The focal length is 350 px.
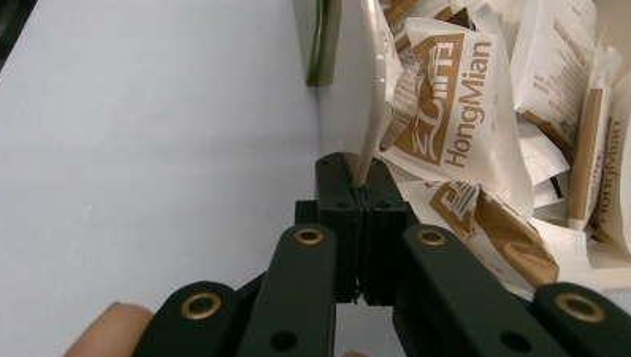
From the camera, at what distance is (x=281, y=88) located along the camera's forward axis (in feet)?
0.68

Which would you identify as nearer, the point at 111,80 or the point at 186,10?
the point at 111,80

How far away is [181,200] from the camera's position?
0.17m

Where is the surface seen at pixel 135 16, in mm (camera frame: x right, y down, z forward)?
(-124, -112, 235)

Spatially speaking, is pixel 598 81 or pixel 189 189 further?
pixel 189 189

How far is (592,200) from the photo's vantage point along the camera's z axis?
0.325ft

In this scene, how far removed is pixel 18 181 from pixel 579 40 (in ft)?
0.82

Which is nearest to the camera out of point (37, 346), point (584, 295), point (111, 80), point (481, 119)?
point (584, 295)

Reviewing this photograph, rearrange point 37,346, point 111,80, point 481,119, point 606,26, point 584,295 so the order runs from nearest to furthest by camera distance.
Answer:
point 584,295 → point 481,119 → point 37,346 → point 606,26 → point 111,80

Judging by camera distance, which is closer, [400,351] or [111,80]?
[400,351]

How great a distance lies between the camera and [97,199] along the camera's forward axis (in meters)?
0.16

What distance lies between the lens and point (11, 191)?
0.16 metres

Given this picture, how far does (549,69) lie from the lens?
11.6 centimetres

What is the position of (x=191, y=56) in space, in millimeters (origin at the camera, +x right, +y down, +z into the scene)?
(-79, -78, 218)

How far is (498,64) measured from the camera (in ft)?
0.29

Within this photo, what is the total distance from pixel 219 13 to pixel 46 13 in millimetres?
116

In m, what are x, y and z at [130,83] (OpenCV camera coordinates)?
(-0.110, -0.057, 0.203)

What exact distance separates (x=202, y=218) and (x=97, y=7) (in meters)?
0.19

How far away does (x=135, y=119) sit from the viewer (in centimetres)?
18.9

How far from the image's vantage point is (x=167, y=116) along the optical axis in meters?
0.19

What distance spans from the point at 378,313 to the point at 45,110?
0.674 feet

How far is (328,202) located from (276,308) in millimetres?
33
